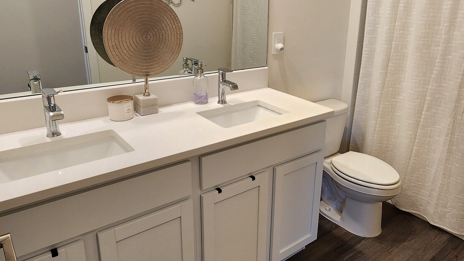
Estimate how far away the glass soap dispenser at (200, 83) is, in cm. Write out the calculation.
Opposite edges: (200, 62), (200, 104)
Real size ≈ 20.6 cm
Size in the image = 104 - 62 = 42 px
Focal length ≈ 350 px
Depth = focal length * real size / size in the image = 350 * 20.6 / 42 = 171.7 cm
